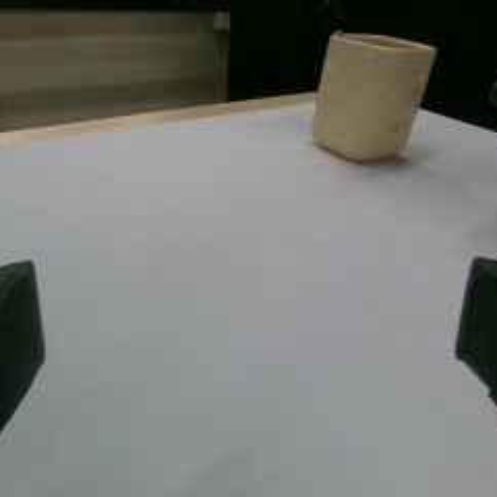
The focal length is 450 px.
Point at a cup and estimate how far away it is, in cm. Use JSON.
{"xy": [377, 67], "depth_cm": 40.0}
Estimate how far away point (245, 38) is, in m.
1.395
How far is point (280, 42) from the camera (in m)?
1.350
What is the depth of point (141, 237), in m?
0.302
